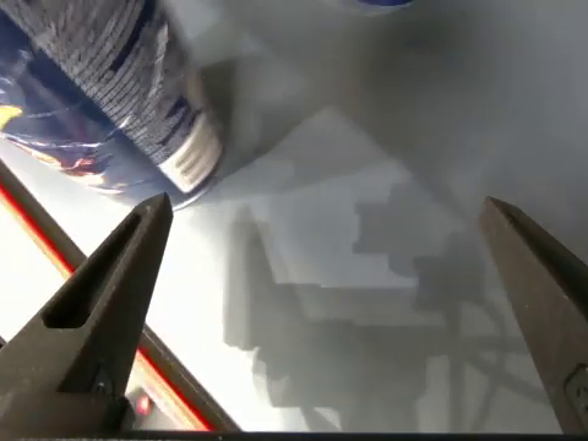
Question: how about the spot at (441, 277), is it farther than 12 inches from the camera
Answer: No.

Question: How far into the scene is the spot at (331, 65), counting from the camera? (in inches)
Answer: Roughly 8.6 inches.

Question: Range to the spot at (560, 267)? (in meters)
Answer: Roughly 0.091 meters.

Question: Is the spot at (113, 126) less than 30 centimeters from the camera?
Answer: Yes.

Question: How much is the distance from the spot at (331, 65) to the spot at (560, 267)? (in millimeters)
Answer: Roughly 165 millimeters.

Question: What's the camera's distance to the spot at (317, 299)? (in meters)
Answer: Roughly 0.188 meters.

